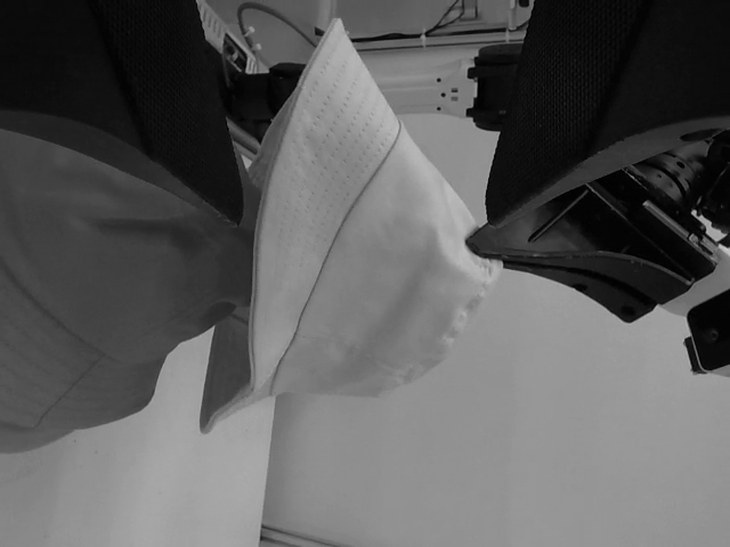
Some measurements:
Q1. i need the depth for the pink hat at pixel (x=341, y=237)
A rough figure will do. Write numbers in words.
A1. Twenty-two centimetres.

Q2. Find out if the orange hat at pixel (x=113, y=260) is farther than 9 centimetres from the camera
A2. Yes.

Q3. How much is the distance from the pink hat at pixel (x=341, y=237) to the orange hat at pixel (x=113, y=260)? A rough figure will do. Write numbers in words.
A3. Ten centimetres.

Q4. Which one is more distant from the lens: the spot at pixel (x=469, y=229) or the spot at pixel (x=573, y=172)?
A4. The spot at pixel (x=469, y=229).

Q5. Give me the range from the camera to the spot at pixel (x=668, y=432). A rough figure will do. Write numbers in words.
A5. Seventy-three centimetres.

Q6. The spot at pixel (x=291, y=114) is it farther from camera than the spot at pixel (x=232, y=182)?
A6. Yes.

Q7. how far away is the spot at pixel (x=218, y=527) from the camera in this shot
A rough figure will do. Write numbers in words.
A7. Seventy-one centimetres.

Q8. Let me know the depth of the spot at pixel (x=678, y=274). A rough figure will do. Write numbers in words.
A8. Twenty-five centimetres.

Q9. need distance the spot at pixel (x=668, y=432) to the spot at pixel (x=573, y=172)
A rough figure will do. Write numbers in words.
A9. Eighty-three centimetres.

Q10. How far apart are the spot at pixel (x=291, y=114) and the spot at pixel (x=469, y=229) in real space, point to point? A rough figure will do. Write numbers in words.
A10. Twelve centimetres.

